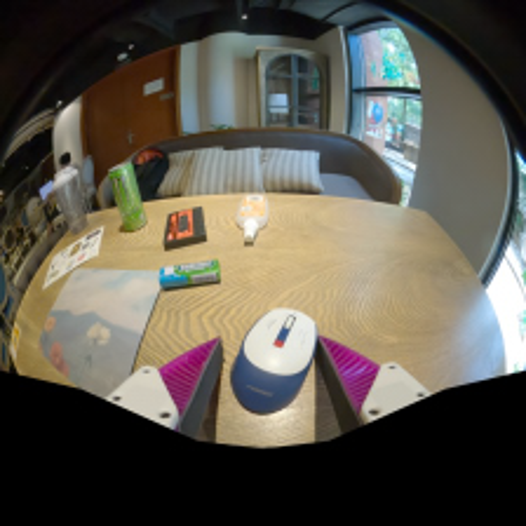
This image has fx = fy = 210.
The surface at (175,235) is 1.6 centimetres above the table.
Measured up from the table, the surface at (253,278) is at 0.0 centimetres.
